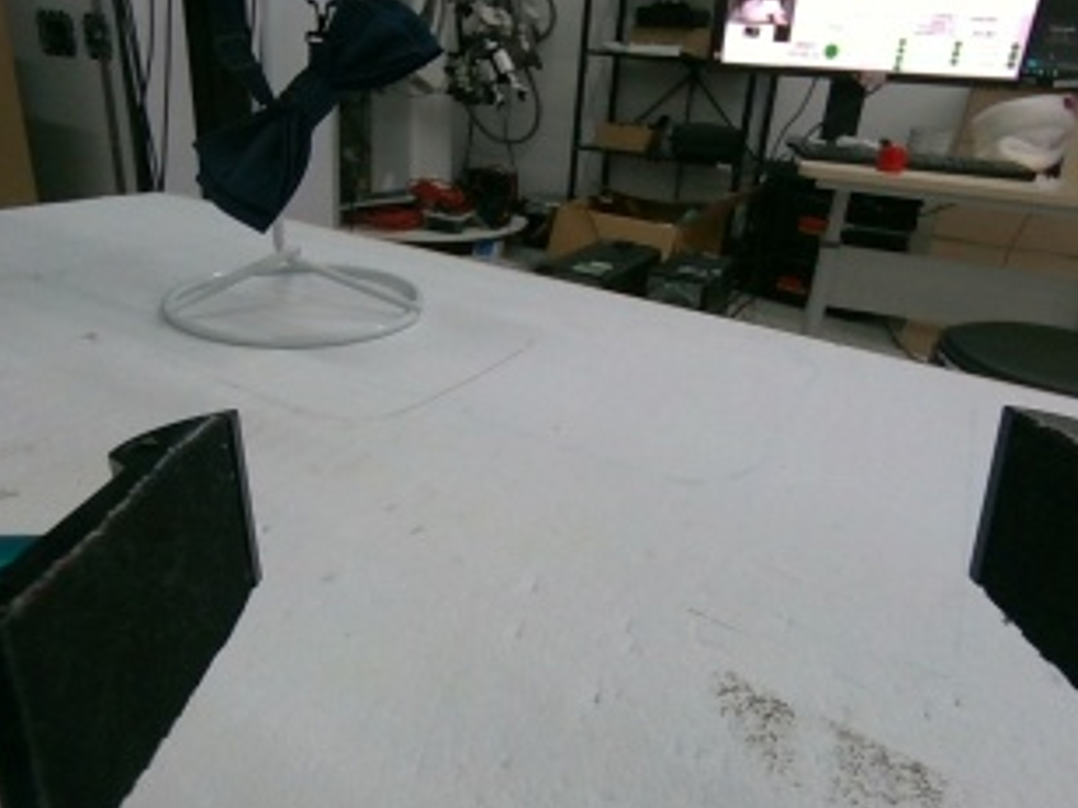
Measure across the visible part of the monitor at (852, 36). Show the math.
Real size: about 57.8 cm
Edge pixels: (719, 36), (1027, 36)
Size in pixels = 1027 - 719 = 308 px
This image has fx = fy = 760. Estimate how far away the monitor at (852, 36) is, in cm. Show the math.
Distance from the camera = focal length * real size / size in pixels = 760 * 57.8 / 308 = 142.6 cm
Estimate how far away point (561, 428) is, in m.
0.31
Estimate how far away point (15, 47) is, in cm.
208.0
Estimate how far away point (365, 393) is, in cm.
32.3
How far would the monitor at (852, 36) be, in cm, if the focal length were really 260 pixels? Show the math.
Distance from the camera = focal length * real size / size in pixels = 260 * 57.8 / 308 = 48.8 cm
